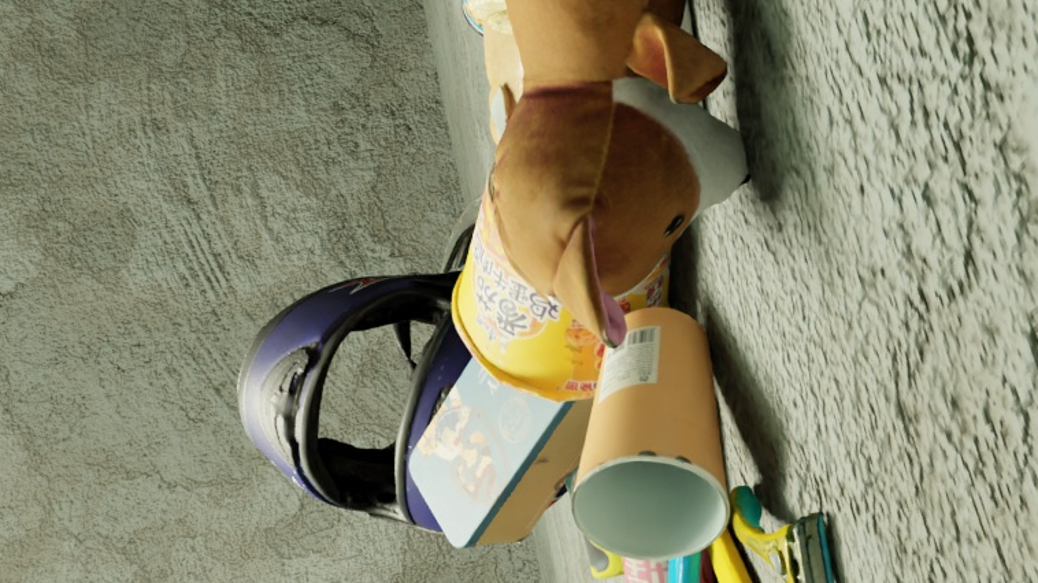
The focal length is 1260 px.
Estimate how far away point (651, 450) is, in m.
0.625
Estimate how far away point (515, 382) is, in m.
0.991
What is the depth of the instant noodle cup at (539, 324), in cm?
74.8
